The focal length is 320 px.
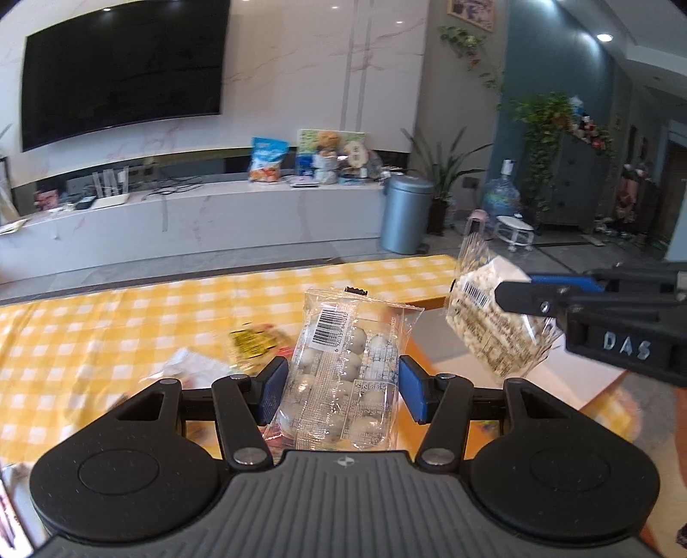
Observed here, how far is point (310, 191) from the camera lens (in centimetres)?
154.2

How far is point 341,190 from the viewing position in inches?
63.19

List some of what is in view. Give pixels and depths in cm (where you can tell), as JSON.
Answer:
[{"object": "orange box", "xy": [430, 301]}, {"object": "yellow-labelled snack bag", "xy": [251, 344], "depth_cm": 38.1}, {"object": "yellow checked tablecloth", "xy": [129, 326], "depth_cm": 41.5}]

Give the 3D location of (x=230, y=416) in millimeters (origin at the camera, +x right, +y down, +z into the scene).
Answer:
(-30, 34, 75)

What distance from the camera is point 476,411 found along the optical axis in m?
0.090

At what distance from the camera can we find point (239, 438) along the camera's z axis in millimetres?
65

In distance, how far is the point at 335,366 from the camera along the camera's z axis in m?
0.139

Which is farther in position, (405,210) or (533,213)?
(533,213)

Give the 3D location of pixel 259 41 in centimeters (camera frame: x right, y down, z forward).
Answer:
(-43.7, -124.7, 123.4)

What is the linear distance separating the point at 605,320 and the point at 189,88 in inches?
65.33

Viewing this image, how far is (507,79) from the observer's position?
5.844ft

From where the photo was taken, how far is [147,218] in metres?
1.265

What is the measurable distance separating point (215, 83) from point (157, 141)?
0.419 meters

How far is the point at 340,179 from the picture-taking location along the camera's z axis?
1.683 m

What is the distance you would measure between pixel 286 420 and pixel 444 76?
221.1cm

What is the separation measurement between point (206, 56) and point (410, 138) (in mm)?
1287

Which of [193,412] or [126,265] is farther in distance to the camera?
[126,265]

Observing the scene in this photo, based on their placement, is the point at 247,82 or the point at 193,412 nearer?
the point at 193,412
